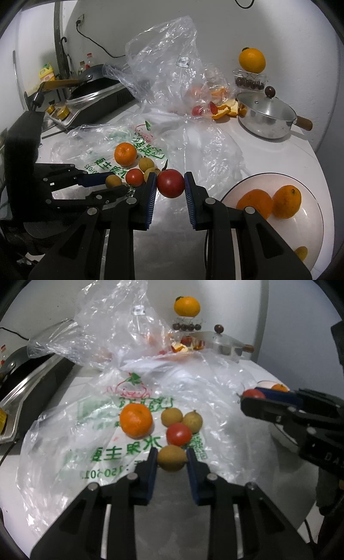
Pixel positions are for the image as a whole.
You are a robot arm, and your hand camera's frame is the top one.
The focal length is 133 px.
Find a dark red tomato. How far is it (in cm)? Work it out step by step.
Position in the image: (170, 183)
Opposite edges: (170, 168), (170, 198)
Size in pixels = 198 - 168 = 30 px
Actual size ~ 2.6 cm
Depth = focal length * actual size / size in pixels = 133 * 2.6 / 30 = 11.5 cm
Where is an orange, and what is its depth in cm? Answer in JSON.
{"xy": [252, 60], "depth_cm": 29.6}
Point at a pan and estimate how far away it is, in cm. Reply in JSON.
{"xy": [96, 73], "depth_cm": 42.7}
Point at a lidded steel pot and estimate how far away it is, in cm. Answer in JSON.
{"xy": [265, 120], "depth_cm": 21.8}
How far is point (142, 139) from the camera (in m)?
0.279
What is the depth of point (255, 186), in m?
0.139
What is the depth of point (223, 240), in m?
0.046
